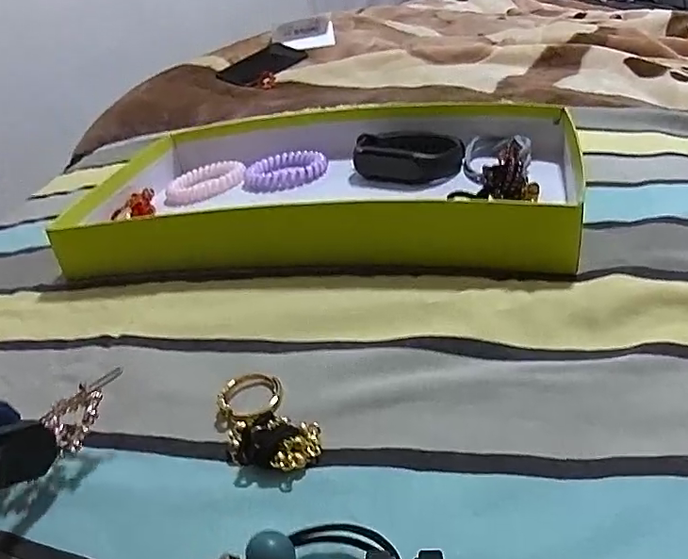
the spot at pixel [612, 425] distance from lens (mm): 158
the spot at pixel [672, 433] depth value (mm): 150
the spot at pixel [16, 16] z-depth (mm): 1295
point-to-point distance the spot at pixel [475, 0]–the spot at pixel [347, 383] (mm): 1513
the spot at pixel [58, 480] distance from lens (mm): 179
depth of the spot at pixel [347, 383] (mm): 194
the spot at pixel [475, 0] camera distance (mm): 1427
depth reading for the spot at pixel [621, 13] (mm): 1169
